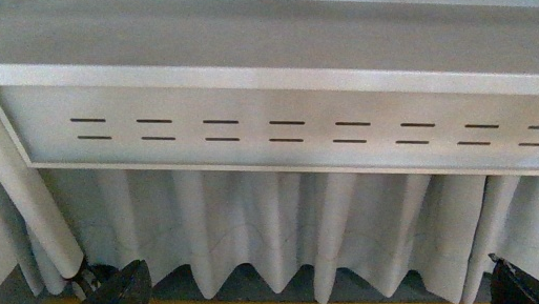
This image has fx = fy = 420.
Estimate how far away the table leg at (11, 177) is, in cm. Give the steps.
True size ≈ 4.2 cm
Opposite edges: (1, 184), (28, 167)
Apparent size = √((28 − 1)² + (184 − 167)²) = 32 px
Depth = focal length × true size ÷ apparent size = 420 × 4.2 ÷ 32 = 55.1 cm
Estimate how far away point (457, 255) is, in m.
0.72
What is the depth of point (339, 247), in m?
0.76
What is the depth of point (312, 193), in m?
0.75
